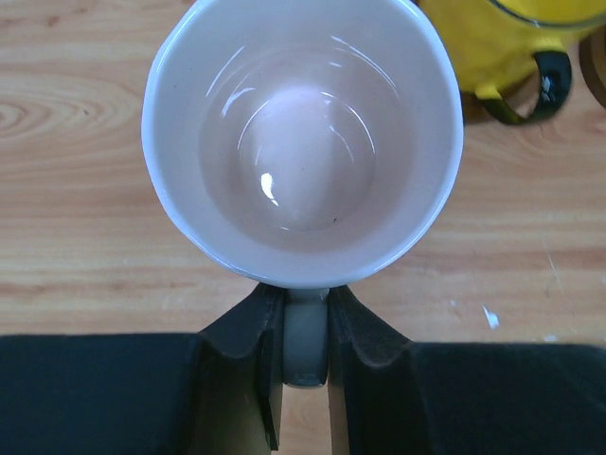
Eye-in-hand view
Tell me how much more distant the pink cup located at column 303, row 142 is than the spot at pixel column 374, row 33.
3.0 cm

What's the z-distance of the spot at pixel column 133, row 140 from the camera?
25.6 cm

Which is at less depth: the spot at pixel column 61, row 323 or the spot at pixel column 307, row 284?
the spot at pixel column 307, row 284

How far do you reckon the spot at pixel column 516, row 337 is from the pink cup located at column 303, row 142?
20.9 cm

